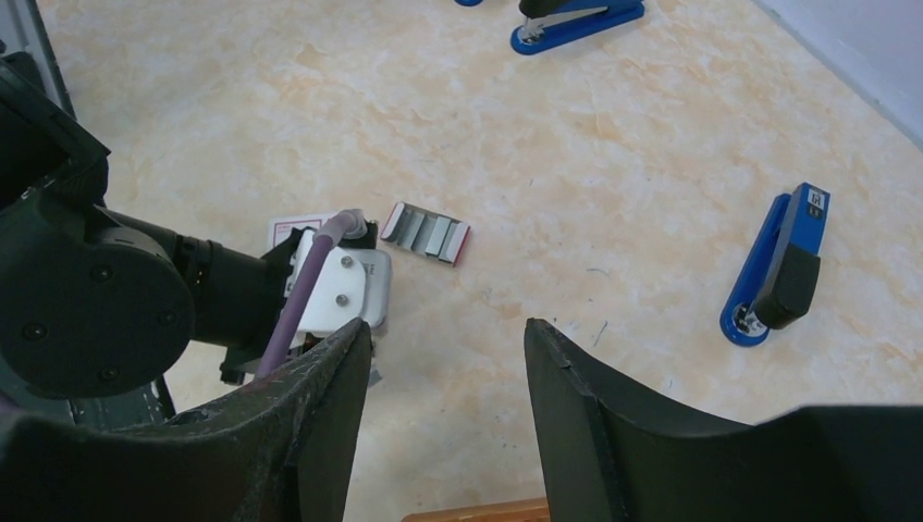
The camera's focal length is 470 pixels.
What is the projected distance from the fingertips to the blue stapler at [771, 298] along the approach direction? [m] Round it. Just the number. 0.12
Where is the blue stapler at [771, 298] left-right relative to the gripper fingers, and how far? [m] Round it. right 0.23
